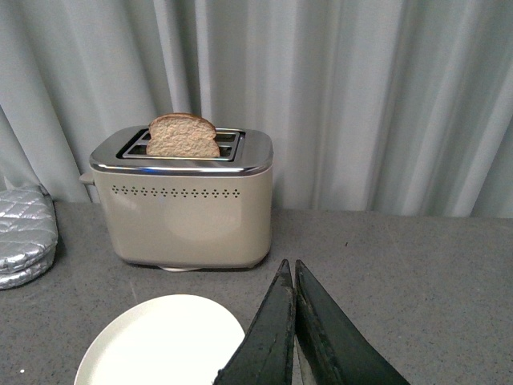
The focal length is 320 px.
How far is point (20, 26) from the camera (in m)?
0.517
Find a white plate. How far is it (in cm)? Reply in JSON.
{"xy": [173, 338], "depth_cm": 39.5}
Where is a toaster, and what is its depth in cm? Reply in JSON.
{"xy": [179, 212], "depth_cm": 43.2}
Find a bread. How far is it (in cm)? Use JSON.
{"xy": [180, 135], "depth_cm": 43.8}
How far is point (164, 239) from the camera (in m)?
0.459
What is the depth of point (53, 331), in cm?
40.6
